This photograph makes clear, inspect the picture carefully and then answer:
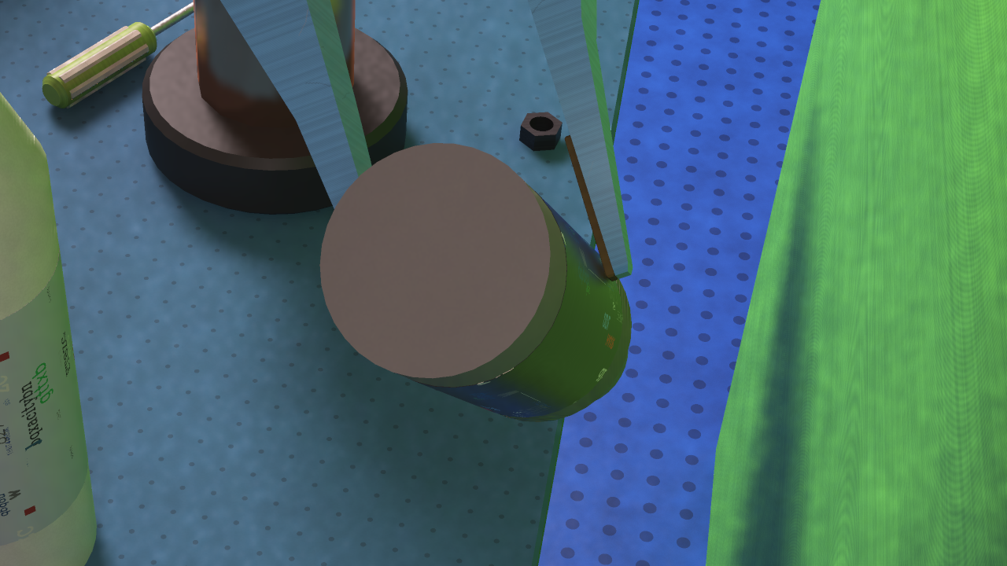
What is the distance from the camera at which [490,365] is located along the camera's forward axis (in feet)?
1.06

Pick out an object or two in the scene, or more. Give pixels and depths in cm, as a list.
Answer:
- nut [540, 131]: 89.4 cm

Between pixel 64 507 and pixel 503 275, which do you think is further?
pixel 64 507

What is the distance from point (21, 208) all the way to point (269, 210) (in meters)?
0.29

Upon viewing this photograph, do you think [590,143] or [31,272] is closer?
[590,143]

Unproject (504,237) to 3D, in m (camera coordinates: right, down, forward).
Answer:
(0.000, -0.008, 0.324)

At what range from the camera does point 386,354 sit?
32.6 cm

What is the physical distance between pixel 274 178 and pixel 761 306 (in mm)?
648

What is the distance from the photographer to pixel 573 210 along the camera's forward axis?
0.87 metres

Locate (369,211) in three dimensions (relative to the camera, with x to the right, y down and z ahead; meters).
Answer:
(-0.026, -0.014, 0.332)

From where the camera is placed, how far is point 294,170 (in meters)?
0.82

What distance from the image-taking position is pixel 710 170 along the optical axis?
6.412 ft

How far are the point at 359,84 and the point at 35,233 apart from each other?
0.33m

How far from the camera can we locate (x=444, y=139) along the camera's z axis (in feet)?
2.95

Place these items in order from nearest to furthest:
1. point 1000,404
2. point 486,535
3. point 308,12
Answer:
point 308,12 < point 1000,404 < point 486,535

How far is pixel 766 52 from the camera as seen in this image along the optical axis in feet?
7.00

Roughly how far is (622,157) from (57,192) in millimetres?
1173

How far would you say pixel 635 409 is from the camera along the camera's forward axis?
167.4 cm
